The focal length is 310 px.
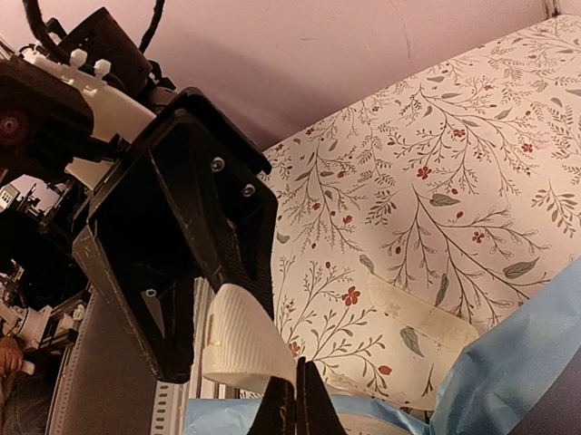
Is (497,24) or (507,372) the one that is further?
(497,24)

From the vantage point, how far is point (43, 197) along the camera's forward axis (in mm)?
2754

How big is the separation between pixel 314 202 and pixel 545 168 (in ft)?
0.929

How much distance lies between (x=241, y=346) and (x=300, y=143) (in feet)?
1.544

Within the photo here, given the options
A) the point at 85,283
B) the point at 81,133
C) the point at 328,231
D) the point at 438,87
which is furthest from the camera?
the point at 85,283

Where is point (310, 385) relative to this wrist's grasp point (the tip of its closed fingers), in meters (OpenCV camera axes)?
(0.004, -0.006, -0.018)

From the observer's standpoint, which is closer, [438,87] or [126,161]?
[126,161]

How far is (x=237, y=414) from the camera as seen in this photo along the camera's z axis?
18.5 centimetres

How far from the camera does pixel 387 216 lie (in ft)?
1.059

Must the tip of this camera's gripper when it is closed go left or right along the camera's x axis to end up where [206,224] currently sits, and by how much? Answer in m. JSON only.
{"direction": "left", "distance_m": 0.029}

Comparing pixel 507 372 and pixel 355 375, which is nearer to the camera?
pixel 507 372

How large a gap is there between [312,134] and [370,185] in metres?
0.194

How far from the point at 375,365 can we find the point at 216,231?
201 millimetres

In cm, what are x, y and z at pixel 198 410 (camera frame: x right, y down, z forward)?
(-7.5, 15.6, 20.8)

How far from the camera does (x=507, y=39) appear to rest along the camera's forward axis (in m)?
0.387

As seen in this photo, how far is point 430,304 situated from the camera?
237 millimetres

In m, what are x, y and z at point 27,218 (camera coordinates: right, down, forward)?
(-2.648, 0.027, 2.312)

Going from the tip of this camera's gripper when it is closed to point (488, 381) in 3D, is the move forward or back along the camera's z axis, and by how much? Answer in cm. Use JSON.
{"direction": "forward", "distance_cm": 2.1}

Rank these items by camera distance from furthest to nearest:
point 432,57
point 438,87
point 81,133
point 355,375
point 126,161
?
point 432,57 → point 438,87 → point 355,375 → point 126,161 → point 81,133

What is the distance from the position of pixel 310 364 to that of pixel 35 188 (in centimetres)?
391.7

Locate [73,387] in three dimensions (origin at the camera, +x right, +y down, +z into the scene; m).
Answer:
(-0.450, 0.352, 0.456)

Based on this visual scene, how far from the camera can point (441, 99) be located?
15.28 inches

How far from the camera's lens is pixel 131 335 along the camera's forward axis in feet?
0.320

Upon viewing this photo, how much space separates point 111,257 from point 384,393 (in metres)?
0.217

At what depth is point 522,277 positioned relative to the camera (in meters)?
0.201

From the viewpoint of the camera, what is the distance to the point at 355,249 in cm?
32.1

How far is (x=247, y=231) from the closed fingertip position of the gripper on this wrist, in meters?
0.065
